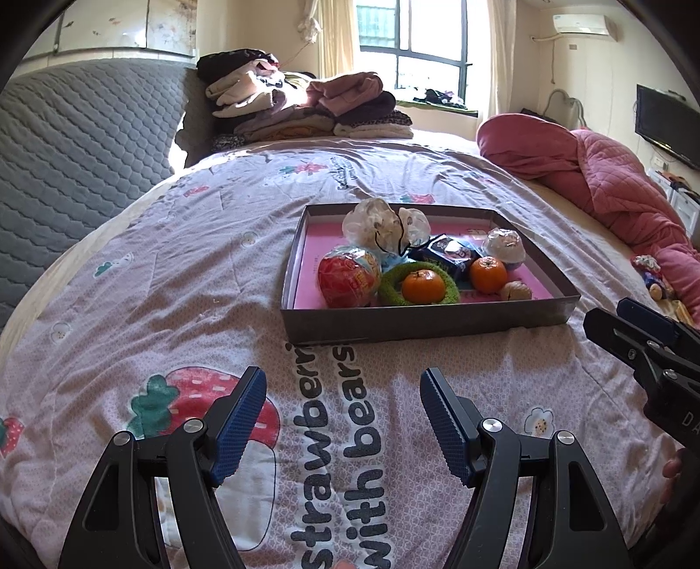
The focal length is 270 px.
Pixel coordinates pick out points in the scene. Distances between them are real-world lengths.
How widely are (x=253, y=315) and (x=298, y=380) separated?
86mm

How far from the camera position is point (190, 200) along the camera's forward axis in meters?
0.479

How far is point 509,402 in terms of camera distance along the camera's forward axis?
0.519 ft

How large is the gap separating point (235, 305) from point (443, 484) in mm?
231

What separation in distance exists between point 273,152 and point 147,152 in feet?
1.511

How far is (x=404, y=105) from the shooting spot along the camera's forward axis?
7.348 ft

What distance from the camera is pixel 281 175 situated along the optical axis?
0.560 meters

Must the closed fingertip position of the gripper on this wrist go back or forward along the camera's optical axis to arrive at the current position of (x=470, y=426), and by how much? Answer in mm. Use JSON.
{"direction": "back", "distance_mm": 56}

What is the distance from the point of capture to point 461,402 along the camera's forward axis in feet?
0.289

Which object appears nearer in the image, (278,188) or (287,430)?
(287,430)

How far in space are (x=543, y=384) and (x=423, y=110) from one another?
3.013 m

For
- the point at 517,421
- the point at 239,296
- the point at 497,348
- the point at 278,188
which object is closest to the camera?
the point at 517,421

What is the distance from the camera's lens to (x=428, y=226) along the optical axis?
272 mm

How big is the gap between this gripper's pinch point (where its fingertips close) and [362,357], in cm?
7.5

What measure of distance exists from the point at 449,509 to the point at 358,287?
170mm

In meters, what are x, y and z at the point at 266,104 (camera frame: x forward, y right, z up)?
(0.959, -0.364, 0.896)

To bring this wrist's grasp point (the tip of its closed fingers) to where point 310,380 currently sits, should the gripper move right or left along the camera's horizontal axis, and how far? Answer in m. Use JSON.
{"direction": "left", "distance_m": 0.025}

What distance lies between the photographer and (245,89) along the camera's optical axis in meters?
0.914

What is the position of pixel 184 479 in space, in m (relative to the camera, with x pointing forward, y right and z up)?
(0.049, -0.042, -0.046)

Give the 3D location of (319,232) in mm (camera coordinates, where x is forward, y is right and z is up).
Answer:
(361, -36, 93)

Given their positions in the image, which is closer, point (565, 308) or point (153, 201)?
point (565, 308)

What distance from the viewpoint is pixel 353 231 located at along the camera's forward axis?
271 millimetres

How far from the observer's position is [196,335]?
22.1cm

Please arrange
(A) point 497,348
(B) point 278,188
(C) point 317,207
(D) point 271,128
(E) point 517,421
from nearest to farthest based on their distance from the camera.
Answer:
(E) point 517,421
(A) point 497,348
(C) point 317,207
(B) point 278,188
(D) point 271,128

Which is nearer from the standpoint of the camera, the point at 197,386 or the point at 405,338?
the point at 197,386

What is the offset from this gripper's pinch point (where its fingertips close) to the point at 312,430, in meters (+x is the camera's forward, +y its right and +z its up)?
(0.026, -0.021, -0.047)

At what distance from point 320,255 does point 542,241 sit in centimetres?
36.1
